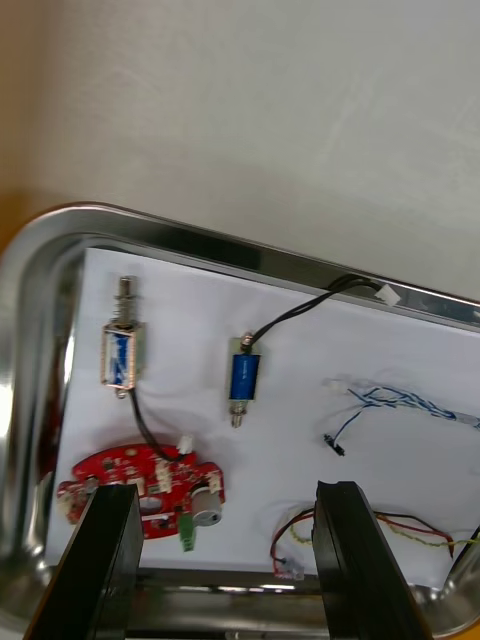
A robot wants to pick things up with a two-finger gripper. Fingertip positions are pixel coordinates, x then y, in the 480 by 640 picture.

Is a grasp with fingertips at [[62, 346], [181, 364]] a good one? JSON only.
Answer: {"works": true}

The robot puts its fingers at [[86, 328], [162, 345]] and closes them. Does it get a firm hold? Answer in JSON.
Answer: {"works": true}

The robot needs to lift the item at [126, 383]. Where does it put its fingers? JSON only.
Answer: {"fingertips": [[81, 326], [165, 332]]}

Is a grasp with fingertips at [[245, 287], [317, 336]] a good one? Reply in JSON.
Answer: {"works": false, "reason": "misses"}

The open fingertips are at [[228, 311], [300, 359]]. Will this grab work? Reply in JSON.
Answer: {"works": false, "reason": "misses"}

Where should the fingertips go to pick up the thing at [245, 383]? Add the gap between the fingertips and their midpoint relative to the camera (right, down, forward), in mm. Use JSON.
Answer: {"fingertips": [[208, 368], [276, 370]], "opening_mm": 36, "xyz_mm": [6, 31, 204]}

